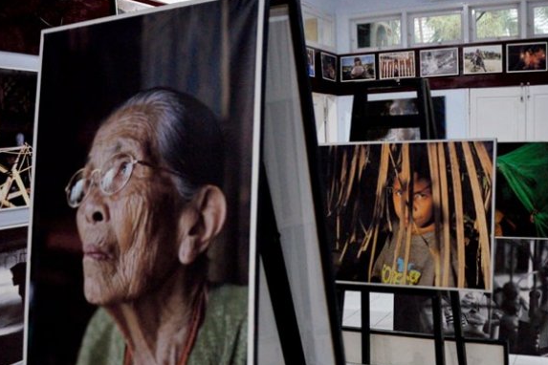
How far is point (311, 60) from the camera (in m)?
7.273
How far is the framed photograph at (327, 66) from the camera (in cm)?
762.1
